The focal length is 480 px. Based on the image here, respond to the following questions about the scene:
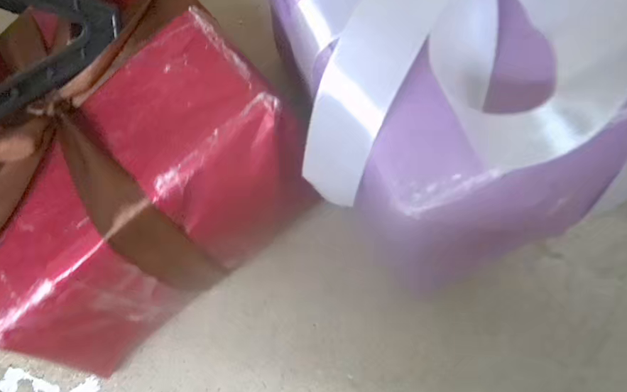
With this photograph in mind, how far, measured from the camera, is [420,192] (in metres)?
0.136

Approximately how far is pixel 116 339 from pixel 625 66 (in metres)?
0.186

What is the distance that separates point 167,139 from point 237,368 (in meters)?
0.101

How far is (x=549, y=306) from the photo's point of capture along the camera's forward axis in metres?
0.197

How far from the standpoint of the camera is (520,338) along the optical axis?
0.638ft

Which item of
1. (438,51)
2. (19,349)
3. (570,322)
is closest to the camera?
(438,51)

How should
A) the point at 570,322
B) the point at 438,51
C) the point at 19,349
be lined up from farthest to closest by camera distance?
the point at 570,322, the point at 19,349, the point at 438,51

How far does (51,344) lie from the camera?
0.547 feet

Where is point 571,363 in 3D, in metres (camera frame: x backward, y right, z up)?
(-0.190, 0.086, -0.055)

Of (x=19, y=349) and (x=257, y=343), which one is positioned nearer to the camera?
(x=19, y=349)

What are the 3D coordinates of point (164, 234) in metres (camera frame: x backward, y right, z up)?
(-0.168, -0.055, -0.013)

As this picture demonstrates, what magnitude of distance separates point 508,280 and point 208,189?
0.118 metres

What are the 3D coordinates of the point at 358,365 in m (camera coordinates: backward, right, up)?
(-0.199, 0.016, -0.064)

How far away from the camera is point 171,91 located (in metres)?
0.168

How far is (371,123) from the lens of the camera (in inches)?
5.58

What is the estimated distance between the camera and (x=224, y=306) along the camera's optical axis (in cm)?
21.6

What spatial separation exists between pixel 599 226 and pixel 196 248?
0.490 ft

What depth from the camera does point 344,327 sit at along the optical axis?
205 mm

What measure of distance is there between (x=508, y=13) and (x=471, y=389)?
12.1 cm

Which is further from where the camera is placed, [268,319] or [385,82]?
[268,319]

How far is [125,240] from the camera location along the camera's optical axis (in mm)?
158

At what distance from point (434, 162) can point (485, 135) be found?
0.018 meters

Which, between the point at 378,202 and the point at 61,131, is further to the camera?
the point at 61,131
